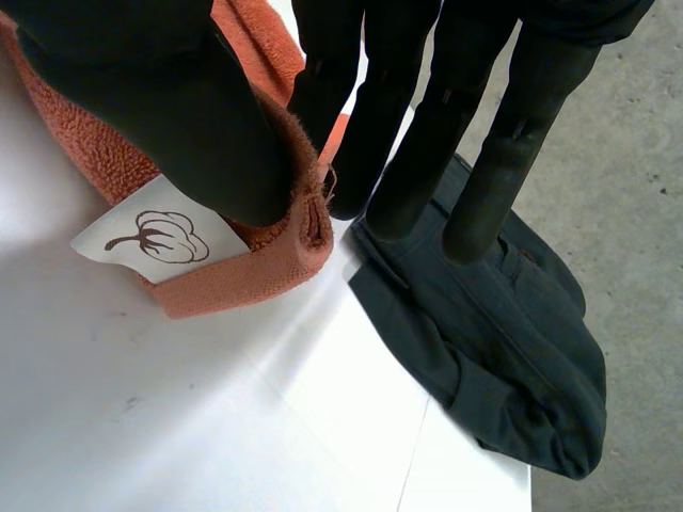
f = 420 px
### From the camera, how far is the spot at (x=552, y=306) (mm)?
About 300 millimeters from the camera.

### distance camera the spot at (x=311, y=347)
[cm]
22.8 centimeters from the camera.

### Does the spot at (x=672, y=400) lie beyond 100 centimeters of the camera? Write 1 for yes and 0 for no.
0

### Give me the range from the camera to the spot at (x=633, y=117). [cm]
The camera is 54.8 centimeters from the spot at (x=633, y=117).

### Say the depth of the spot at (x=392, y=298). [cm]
That's 28.6 centimeters.

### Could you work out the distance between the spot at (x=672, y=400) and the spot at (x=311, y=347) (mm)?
Just about 750 millimeters.

